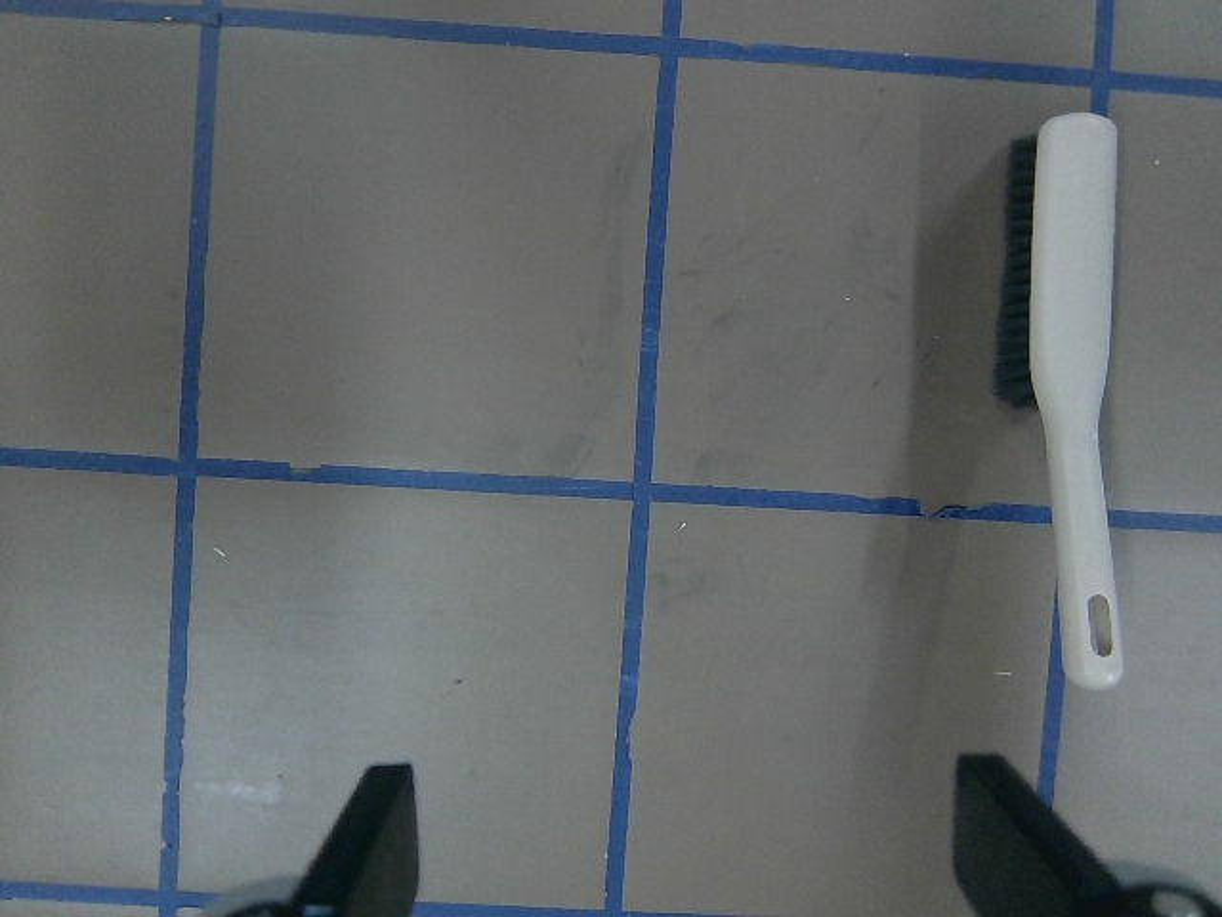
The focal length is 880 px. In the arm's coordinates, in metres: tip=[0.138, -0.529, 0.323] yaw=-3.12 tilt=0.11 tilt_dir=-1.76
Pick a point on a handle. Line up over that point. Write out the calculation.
Handle: at (1093, 658)
Where the gripper would land: (626, 576)
Gap right in the picture ≈ 0.209 m
Gap up in the picture ≈ -0.032 m
Picture right, in the arm's axes = (cos(yaw), sin(yaw)) = (cos(-3.12), sin(-3.12)) = (-1.000, -0.022)
Picture up, in the arm's axes = (-sin(yaw), cos(yaw)) = (0.022, -1.000)
Move = gap right × picture right + gap up × picture up = 0.209 × (-1.000, -0.022) + (-0.032) × (0.022, -1.000) = (-0.210, 0.027) m
Goal = tip + move = (0.138, -0.529) + (-0.210, 0.027) = (-0.072, -0.502) m
Length of the move = √((-0.210)² + 0.027²) = 0.212 m
Already lined up (within 0.02 m)? 0.212 ≥ 0.02, so no
